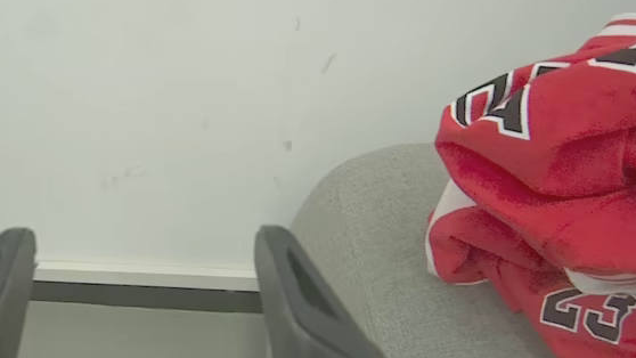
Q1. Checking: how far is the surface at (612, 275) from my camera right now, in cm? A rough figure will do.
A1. 25 cm

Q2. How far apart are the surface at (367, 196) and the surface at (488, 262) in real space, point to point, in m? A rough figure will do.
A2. 0.12 m

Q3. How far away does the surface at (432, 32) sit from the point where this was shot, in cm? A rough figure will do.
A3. 57 cm

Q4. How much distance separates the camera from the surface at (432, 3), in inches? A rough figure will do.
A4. 22 in

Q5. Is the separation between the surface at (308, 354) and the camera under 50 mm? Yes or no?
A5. no

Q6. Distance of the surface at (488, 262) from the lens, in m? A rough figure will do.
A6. 0.31 m

